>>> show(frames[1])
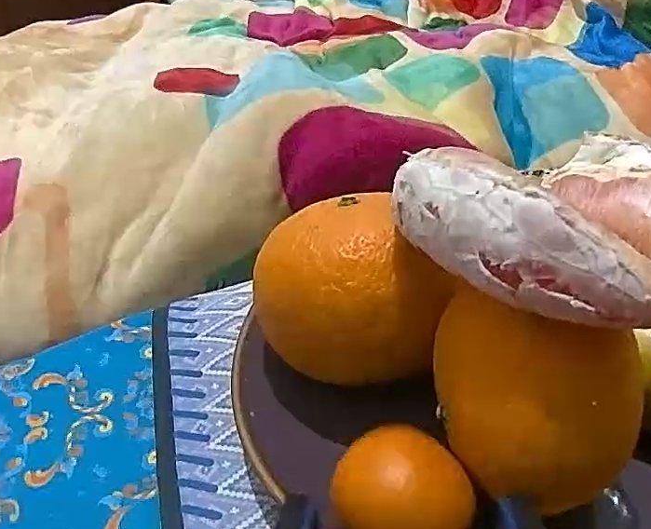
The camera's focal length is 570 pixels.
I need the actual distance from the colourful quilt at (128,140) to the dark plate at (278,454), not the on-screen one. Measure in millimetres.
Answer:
The straight-line distance between the colourful quilt at (128,140) and the dark plate at (278,454) is 356 millimetres.
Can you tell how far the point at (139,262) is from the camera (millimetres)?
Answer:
The point at (139,262) has a depth from the camera of 380 millimetres.
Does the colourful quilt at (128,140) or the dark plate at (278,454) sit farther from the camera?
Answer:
Between the colourful quilt at (128,140) and the dark plate at (278,454), the greater distance from the camera belongs to the colourful quilt.
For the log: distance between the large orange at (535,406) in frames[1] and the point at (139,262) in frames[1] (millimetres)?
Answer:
Measured in 3D, the distance from the large orange at (535,406) in frames[1] to the point at (139,262) in frames[1] is 323 millimetres.
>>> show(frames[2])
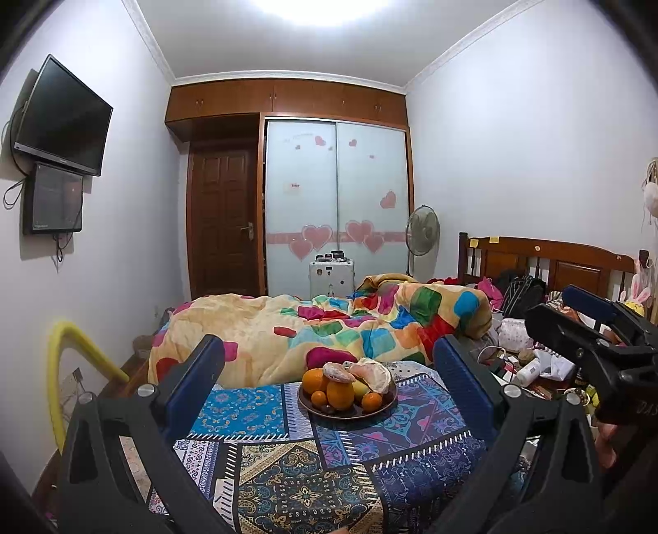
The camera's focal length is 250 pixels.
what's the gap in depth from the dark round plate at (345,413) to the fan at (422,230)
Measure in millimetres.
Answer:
Along the depth axis, the fan at (422,230) lies beyond the dark round plate at (345,413) by 1591 millimetres.
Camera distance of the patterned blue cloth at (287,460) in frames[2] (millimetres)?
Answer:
The patterned blue cloth at (287,460) in frames[2] appears at a camera distance of 286 millimetres.
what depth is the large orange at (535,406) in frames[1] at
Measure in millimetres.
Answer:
The large orange at (535,406) in frames[1] has a depth from the camera of 107 millimetres.
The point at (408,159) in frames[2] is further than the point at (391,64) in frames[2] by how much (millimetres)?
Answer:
The front-to-back separation from the point at (391,64) in frames[2] back to the point at (408,159) in frames[2] is 594 millimetres.
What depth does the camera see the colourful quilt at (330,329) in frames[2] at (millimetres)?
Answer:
Seen from the camera, the colourful quilt at (330,329) in frames[2] lies at a depth of 933 millimetres.
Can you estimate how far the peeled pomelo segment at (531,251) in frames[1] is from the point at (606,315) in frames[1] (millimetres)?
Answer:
The real-world distance between the point at (606,315) in frames[1] and the peeled pomelo segment at (531,251) in frames[1] is approximately 18 millimetres.
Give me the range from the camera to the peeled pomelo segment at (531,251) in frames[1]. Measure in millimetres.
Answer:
In camera coordinates, the peeled pomelo segment at (531,251) in frames[1] has a depth of 97 millimetres.
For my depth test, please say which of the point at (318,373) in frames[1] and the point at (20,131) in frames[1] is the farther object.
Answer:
Of the point at (318,373) in frames[1] and the point at (20,131) in frames[1], the one farther from the camera is the point at (20,131) in frames[1].
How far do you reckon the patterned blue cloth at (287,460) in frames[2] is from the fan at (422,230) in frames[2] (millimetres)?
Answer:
The patterned blue cloth at (287,460) in frames[2] and the fan at (422,230) in frames[2] are 1977 millimetres apart.
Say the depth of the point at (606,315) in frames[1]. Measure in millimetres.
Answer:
Measured from the camera, the point at (606,315) in frames[1] is 94 millimetres away.
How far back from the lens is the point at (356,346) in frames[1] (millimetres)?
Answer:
The depth of the point at (356,346) in frames[1] is 151 millimetres.
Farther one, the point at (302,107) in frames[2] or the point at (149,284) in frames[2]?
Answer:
Out of the point at (302,107) in frames[2] and the point at (149,284) in frames[2], the one further from the camera is the point at (302,107) in frames[2].
